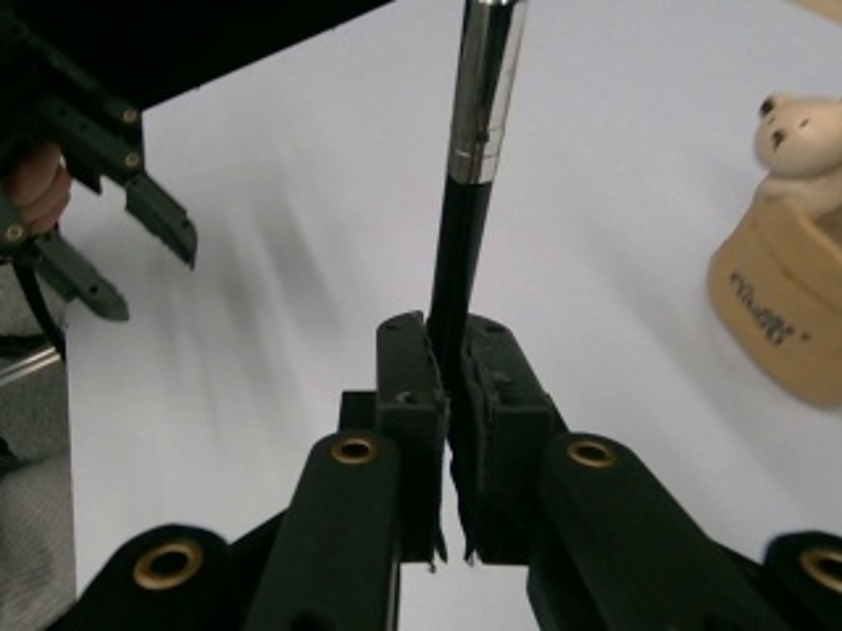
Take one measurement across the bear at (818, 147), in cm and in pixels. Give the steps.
Real size ≈ 3.6 cm
Endpoints: (818, 98), (818, 214)
Size in pixels = 214 - 98 = 116 px
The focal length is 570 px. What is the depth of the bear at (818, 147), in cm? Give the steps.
Distance from the camera = focal length × real size / size in pixels = 570 × 3.6 / 116 = 17.7 cm
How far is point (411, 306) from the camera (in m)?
0.296
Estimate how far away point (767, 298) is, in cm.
20.7
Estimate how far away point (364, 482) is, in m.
0.066
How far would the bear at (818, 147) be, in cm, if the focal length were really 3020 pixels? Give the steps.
Distance from the camera = focal length × real size / size in pixels = 3020 × 3.6 / 116 = 93.7 cm
